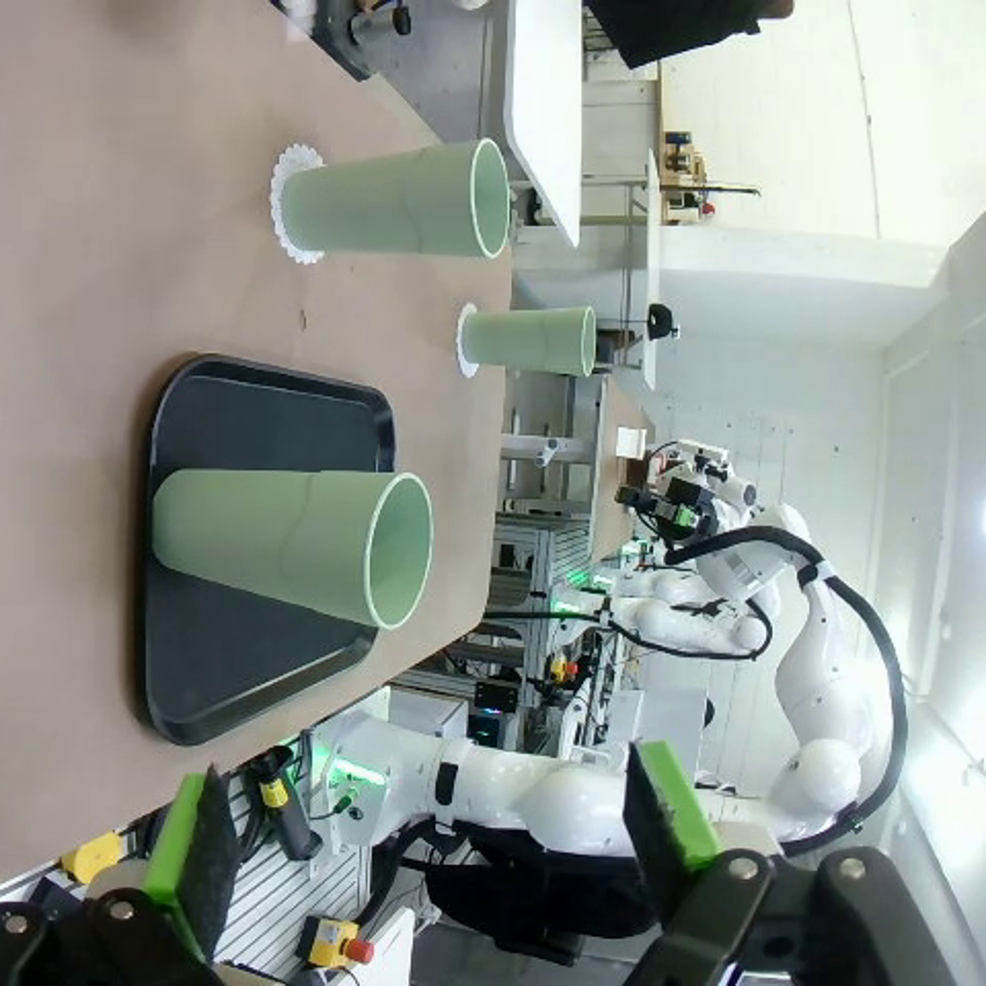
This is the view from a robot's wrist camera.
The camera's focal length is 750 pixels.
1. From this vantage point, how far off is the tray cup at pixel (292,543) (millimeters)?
384 millimeters
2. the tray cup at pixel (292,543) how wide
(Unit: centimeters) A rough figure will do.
7 centimeters
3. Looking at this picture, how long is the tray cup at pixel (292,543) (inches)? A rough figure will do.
7 inches
